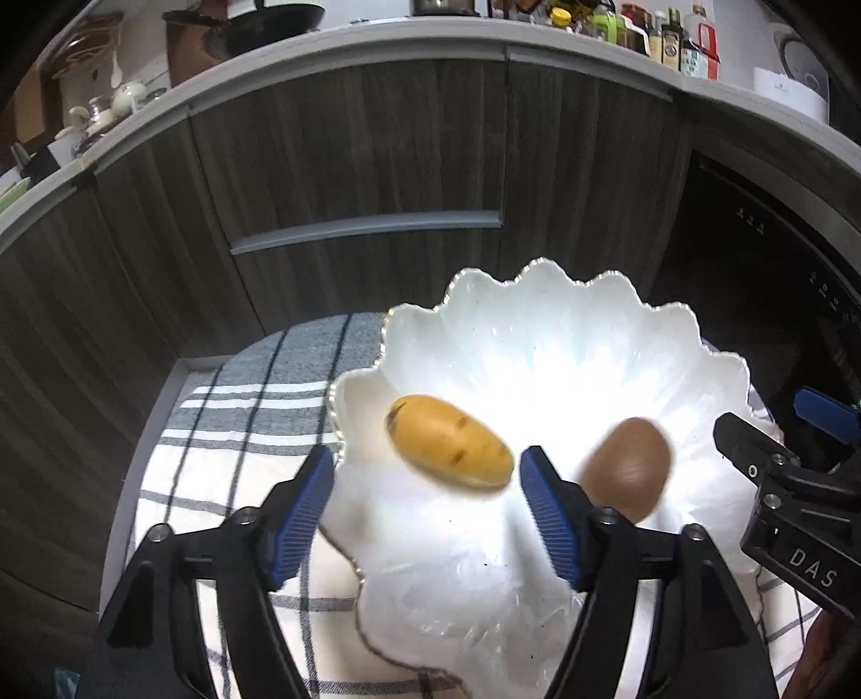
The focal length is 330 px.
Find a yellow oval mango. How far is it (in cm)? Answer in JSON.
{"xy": [450, 447], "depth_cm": 16.6}
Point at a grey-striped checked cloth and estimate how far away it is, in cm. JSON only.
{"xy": [242, 430], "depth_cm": 23.1}
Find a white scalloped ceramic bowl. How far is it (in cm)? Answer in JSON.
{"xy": [592, 323], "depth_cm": 23.3}
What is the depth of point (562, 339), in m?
0.239
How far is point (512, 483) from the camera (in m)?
0.190
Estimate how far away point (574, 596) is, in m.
0.138
